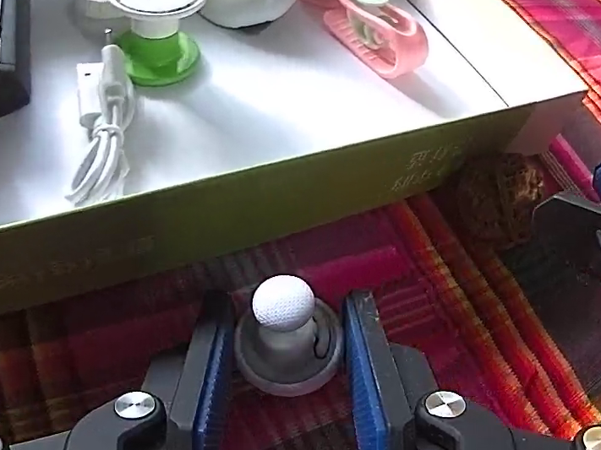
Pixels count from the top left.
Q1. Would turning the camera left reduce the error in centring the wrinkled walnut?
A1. no

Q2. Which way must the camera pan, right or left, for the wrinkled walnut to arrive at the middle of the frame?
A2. right

